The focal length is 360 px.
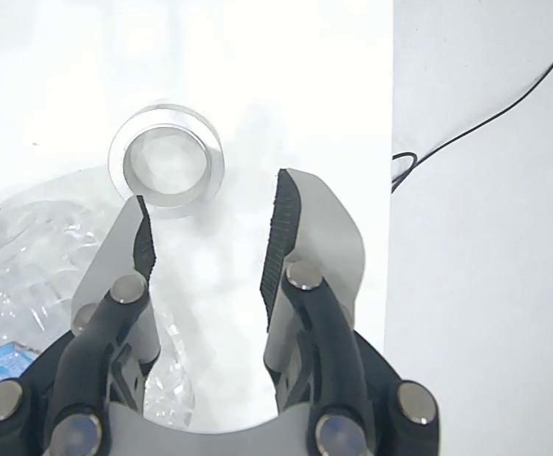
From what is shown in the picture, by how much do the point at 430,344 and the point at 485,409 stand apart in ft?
1.289

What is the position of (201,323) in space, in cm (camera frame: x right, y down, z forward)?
(-4.3, 5.6, 20.9)

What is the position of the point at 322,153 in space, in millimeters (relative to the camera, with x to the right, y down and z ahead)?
(21, -33, 169)

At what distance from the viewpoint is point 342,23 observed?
0.466 feet

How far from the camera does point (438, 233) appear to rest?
2.965 ft

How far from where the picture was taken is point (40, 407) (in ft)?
0.219

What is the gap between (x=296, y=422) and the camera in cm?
6.7

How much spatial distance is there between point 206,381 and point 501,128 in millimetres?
849

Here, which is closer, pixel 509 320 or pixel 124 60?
pixel 124 60

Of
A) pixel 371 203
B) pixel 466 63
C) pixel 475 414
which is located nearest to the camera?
pixel 371 203

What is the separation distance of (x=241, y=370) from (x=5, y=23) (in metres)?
0.220

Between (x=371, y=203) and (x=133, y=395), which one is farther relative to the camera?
(x=371, y=203)

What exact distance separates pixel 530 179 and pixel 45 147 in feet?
3.340

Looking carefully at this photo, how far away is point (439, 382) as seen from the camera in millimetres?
1158

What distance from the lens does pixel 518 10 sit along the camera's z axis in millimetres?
709

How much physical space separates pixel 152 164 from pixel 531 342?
131.1 cm

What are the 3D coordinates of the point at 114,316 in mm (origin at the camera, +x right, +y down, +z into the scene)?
(-35, 20, 76)

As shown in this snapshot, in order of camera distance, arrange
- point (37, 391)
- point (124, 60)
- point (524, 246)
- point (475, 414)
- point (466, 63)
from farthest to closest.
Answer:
1. point (475, 414)
2. point (524, 246)
3. point (466, 63)
4. point (124, 60)
5. point (37, 391)

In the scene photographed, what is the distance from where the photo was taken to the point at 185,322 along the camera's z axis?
0.679ft

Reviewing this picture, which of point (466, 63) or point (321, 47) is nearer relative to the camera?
point (321, 47)

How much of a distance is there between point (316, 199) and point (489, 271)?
40.60 inches

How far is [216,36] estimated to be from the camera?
13.5cm

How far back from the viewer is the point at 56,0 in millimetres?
117
